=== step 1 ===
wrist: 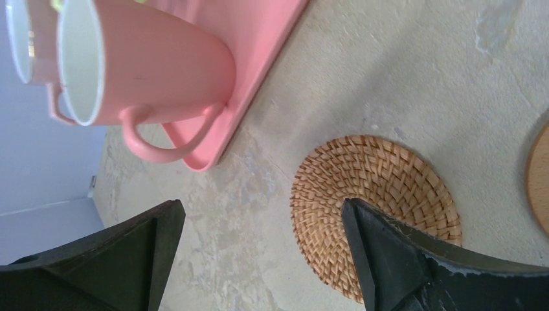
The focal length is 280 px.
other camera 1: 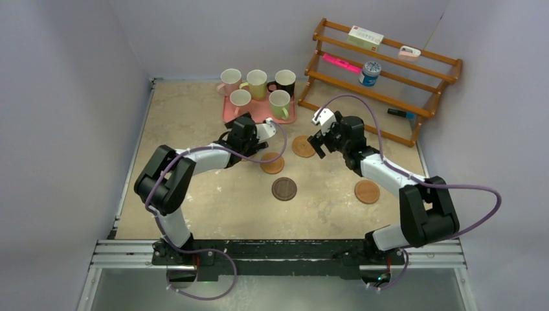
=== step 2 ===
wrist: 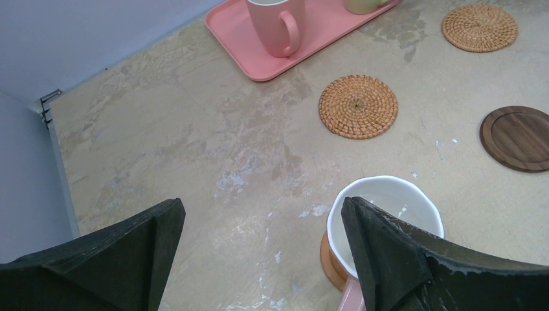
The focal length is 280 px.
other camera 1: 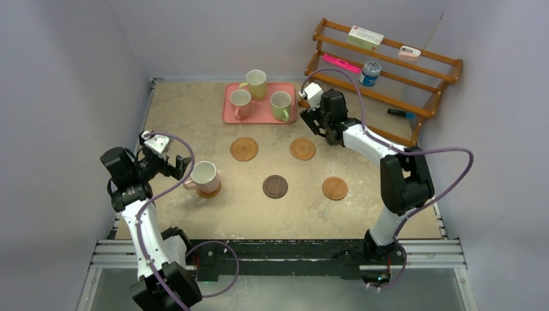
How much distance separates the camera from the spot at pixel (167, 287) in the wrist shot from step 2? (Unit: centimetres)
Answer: 32.8
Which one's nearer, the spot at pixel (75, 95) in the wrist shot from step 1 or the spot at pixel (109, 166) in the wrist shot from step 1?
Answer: spot at pixel (75, 95) in the wrist shot from step 1
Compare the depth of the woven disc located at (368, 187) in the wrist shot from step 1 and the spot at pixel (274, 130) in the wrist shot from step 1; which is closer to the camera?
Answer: woven disc located at (368, 187) in the wrist shot from step 1
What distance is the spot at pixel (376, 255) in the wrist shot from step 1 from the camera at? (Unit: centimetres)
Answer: 10.5
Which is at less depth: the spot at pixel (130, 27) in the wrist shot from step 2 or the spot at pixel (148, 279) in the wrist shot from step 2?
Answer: spot at pixel (148, 279) in the wrist shot from step 2
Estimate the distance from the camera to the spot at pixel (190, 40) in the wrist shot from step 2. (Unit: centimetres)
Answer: 51.6
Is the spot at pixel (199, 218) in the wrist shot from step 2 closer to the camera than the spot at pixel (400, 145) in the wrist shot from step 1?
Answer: No.
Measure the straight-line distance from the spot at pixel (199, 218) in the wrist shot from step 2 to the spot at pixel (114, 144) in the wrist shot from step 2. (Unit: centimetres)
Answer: 20.3
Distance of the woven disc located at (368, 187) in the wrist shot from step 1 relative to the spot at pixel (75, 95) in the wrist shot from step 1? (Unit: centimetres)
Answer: 20.4
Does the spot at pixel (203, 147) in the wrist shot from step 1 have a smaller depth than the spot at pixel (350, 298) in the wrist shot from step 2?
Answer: No.
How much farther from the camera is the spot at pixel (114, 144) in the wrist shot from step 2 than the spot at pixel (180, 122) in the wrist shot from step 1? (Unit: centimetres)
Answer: 15.1
